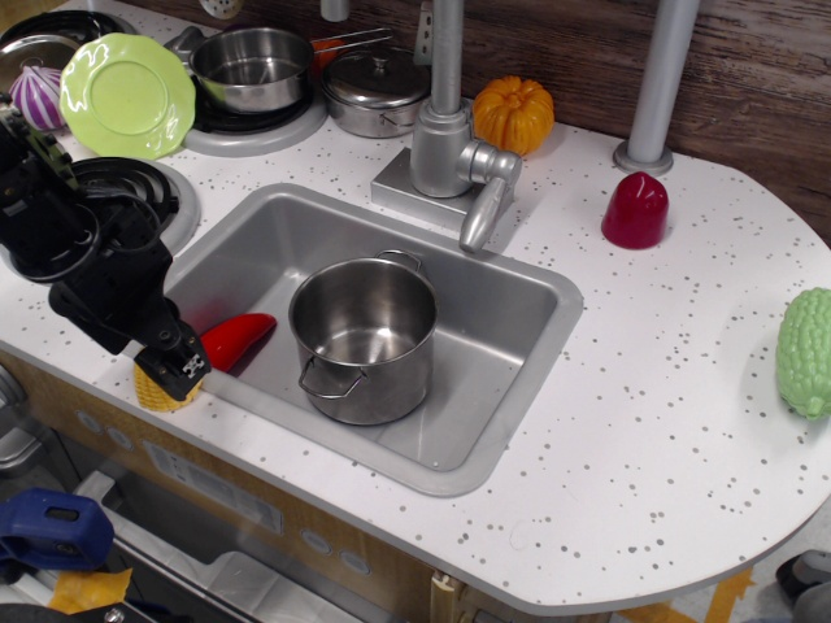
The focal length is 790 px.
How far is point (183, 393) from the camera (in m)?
0.402
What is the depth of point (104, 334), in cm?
42.7
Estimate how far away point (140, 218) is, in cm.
36.1
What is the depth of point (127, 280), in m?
0.369
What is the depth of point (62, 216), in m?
0.323
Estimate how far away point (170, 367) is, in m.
0.379
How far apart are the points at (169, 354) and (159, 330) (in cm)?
1.6
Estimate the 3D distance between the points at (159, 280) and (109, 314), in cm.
2.7
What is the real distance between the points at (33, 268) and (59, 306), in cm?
7.2
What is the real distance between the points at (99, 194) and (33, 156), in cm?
3.6
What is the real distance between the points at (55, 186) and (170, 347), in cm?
8.5
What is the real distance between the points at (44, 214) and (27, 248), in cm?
1.8
